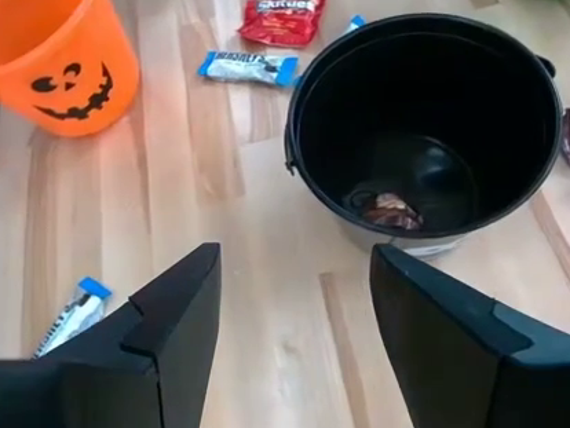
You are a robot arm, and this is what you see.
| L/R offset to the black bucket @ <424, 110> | 111 millimetres to the right |
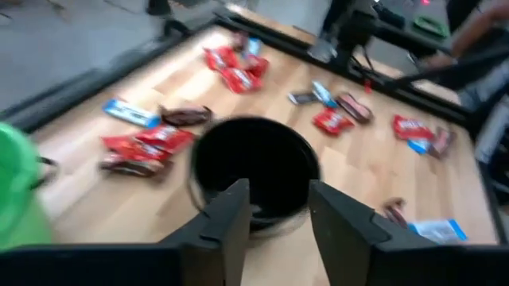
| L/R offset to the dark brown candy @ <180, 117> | 141 millimetres to the left |
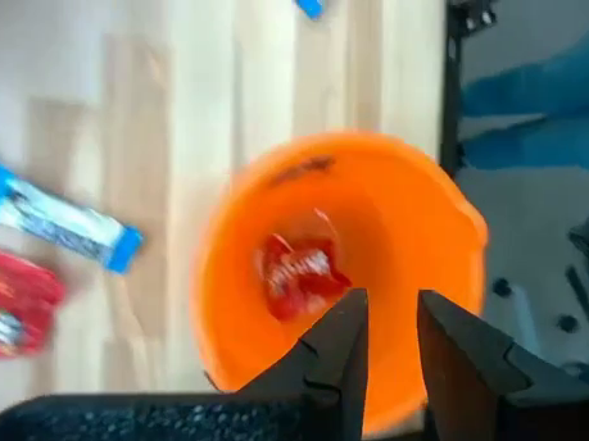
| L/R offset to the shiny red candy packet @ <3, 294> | 237 millimetres to the left |
